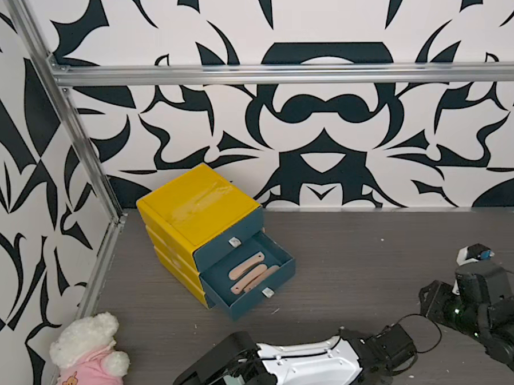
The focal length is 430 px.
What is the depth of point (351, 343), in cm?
66.0
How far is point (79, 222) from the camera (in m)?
1.086
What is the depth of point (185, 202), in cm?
94.1
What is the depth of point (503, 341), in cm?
55.6
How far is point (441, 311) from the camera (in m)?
0.716
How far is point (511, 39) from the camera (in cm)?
90.9
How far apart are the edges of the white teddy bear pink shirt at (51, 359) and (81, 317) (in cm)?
9.5
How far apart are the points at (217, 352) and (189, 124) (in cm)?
70.5
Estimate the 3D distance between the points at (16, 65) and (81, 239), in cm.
41.6
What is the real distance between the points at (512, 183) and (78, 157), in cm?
115.0
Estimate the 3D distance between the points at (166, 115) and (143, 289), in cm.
42.2
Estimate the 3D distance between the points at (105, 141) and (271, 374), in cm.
86.6
